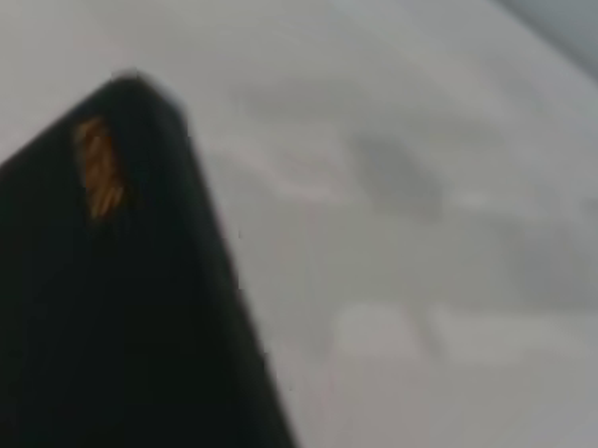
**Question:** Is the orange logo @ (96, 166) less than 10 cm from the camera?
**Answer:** no

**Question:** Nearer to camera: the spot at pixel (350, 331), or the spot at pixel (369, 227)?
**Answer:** the spot at pixel (350, 331)

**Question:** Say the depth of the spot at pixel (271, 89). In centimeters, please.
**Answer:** 44.3 cm

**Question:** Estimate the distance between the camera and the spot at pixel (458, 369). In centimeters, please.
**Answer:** 35.9 cm

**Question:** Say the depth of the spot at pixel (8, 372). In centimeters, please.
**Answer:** 20.9 cm

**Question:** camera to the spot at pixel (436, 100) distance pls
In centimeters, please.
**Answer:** 53.5 cm

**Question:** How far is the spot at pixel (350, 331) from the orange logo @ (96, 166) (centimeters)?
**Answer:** 14.9 cm

